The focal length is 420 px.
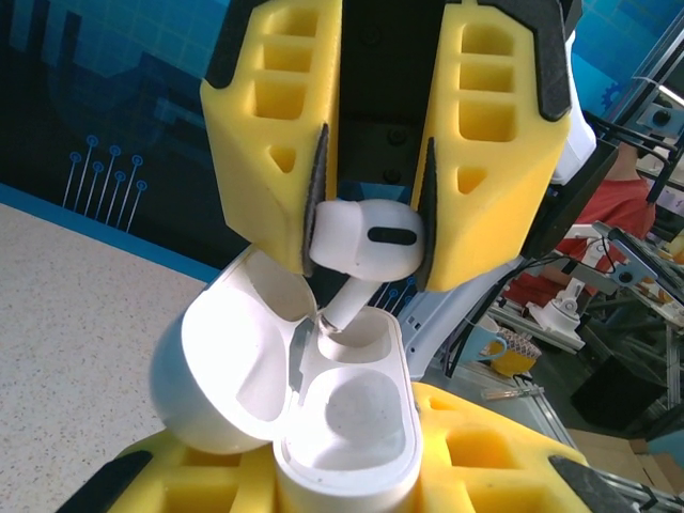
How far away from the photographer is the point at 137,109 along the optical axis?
2.148 feet

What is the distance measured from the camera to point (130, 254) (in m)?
0.682

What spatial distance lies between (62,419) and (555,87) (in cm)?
50.1

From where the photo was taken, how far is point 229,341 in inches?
2.40

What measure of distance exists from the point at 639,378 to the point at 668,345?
616mm

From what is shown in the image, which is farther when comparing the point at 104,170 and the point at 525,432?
the point at 104,170

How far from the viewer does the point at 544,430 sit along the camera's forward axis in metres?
0.829

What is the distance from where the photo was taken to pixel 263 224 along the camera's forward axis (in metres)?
0.080

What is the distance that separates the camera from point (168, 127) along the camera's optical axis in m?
0.669

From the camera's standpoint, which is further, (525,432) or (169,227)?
(169,227)

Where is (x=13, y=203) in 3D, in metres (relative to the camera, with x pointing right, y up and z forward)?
(-0.528, 0.084, 0.661)

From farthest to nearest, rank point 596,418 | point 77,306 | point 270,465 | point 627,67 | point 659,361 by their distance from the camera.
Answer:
point 659,361 → point 596,418 → point 627,67 → point 77,306 → point 270,465

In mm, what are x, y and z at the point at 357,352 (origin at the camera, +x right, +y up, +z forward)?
(3, -20, 85)

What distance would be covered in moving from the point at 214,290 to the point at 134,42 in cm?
69.8

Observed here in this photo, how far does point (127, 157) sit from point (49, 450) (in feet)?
1.531

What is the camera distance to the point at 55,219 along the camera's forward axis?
0.677 meters

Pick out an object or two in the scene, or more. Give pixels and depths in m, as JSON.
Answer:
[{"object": "tabletop", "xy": [64, 321], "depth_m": 0.511}, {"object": "open white plastic charging case", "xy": [347, 428], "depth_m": 0.066}, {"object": "small white plastic earbud", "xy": [369, 235], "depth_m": 0.072}]

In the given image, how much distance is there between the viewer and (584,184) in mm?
387
